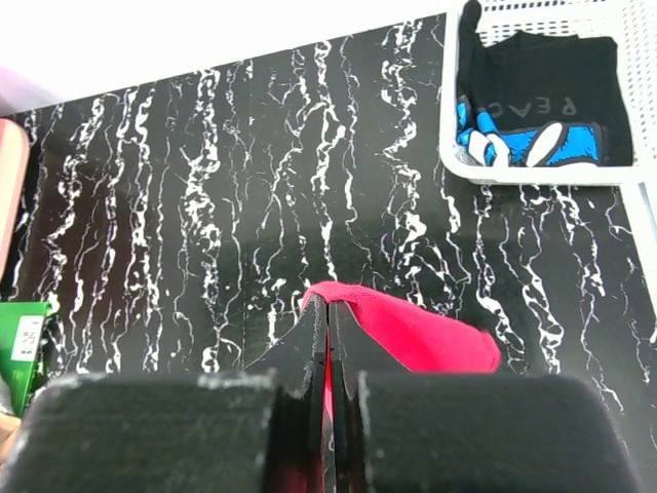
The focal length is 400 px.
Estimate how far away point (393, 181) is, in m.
0.58
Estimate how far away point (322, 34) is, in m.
0.67
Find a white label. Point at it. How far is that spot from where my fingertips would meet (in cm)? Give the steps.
Where the fingertips would meet: at (327, 303), depth ~ 14.9 cm
White label: at (28, 334), depth ~ 64.5 cm
Ahead = object depth - fingertip depth = 64.5 - 14.9 = 49.6 cm
Right of the fingertips ~ -49.2 cm
Down from the fingertips ~ 11.6 cm
Distance = sqrt(ahead**2 + right**2 + down**2) = sqrt(49.6**2 + (-49.2)**2 + 11.6**2) = 70.8 cm
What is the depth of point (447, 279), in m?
0.52
